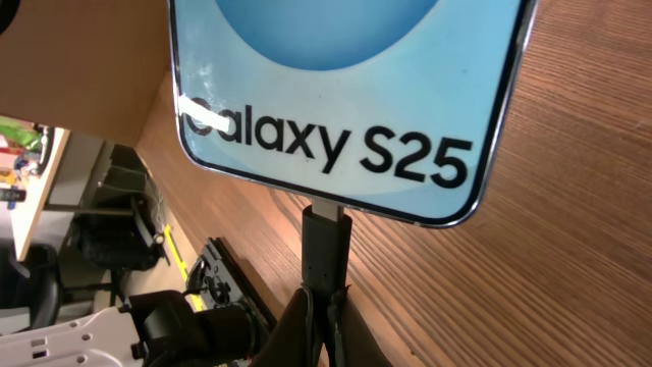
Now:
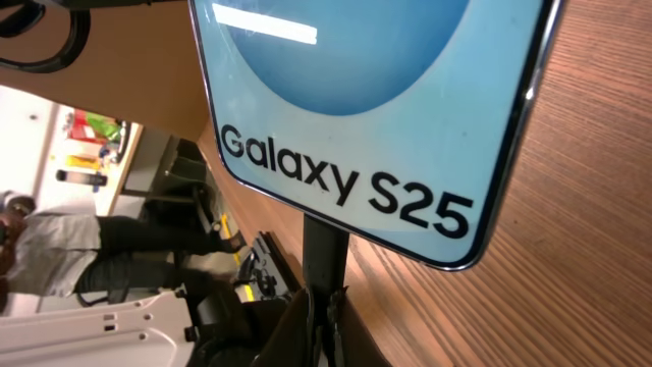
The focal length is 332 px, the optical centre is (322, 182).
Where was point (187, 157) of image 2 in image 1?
[123, 166]
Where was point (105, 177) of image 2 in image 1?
[23, 192]
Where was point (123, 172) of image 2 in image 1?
[46, 185]
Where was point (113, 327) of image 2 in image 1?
[44, 353]
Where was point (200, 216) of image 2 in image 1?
[139, 229]
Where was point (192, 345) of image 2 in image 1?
[140, 362]
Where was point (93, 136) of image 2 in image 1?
[6, 145]
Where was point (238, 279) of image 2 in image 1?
[188, 289]
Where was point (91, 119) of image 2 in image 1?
[2, 127]
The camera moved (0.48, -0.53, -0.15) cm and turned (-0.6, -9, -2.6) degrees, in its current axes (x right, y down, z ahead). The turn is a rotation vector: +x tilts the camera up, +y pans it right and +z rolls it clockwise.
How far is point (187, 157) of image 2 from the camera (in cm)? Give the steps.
In image 1: (123, 166)
Lens distortion: small
Corrected for the turn = (123, 166) rotated by (0.6, 9, 2.6) degrees = (189, 157)
Shift in x = 189 - 187 = 2 px, too small to triangulate
Estimated depth ~ 241.8 cm
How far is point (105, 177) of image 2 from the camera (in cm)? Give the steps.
In image 1: (23, 192)
Lens distortion: small
Corrected for the turn = (23, 192) rotated by (0.6, 9, 2.6) degrees = (106, 177)
Shift in x = 106 - 105 = 1 px, too small to triangulate
Estimated depth ~ 196.2 cm
